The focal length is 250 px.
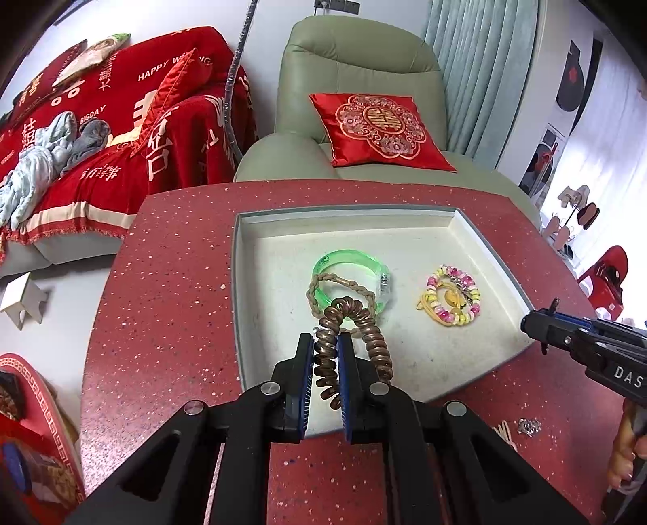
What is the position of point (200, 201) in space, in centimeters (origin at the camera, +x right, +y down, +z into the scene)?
(-17.9, -10.6, 31.1)

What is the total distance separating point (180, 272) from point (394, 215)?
25.5 cm

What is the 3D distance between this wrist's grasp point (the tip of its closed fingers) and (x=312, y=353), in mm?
21

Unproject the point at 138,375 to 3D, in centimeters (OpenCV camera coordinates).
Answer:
(-15.9, 8.4, 15.4)

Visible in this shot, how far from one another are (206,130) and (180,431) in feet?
2.224

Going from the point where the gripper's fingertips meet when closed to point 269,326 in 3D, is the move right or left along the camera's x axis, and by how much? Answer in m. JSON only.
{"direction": "left", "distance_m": 0.047}

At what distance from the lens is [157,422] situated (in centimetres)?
13.5

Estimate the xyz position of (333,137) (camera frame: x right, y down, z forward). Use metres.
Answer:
(0.022, -0.435, 0.697)

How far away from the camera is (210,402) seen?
0.156 metres

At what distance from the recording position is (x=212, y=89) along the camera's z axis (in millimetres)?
693

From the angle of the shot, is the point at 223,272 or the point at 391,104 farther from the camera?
the point at 391,104

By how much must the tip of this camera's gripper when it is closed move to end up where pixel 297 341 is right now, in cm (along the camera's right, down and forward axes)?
(-2.3, 1.8, 6.5)

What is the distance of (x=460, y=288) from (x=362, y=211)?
14.0 centimetres

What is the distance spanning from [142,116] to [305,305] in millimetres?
1261

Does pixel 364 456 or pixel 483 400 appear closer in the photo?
pixel 364 456

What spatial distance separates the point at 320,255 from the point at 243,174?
0.351m

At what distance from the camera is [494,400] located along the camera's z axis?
17.4cm

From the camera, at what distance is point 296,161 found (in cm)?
54.7

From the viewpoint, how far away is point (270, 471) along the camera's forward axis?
0.424ft

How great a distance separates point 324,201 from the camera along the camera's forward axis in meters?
0.339

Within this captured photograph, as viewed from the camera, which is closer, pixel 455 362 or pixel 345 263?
pixel 455 362

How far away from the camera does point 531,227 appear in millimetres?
406

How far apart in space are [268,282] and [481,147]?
115.0 cm

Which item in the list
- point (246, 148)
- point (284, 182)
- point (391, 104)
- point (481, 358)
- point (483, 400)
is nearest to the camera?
point (483, 400)

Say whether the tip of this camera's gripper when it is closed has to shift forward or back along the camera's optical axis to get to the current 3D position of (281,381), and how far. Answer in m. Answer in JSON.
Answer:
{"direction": "back", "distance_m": 0.044}

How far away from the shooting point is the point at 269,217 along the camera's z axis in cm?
25.3

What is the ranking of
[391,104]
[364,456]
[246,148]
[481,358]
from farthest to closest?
1. [246,148]
2. [391,104]
3. [481,358]
4. [364,456]
